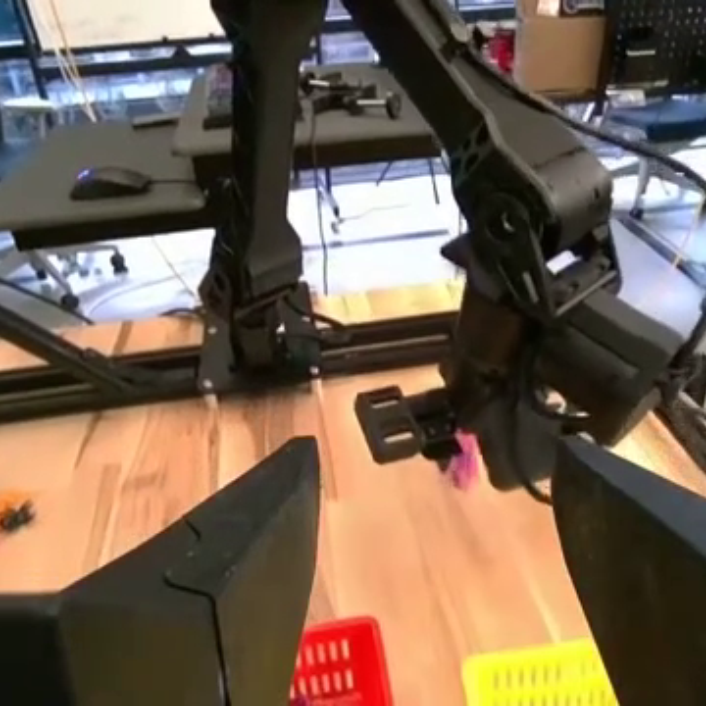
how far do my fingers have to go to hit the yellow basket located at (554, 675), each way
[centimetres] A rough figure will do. Right 8 cm / down 24 cm / forward 17 cm.
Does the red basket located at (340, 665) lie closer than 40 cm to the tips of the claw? Yes.
